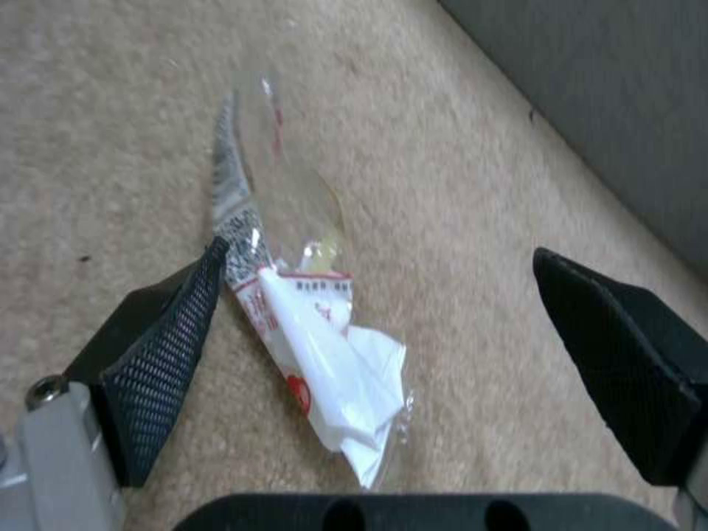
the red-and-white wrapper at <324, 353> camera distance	12 cm
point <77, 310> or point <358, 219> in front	point <77, 310>
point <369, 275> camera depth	20 cm
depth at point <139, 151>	15 cm
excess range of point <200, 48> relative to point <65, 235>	7 cm
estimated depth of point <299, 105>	22 cm
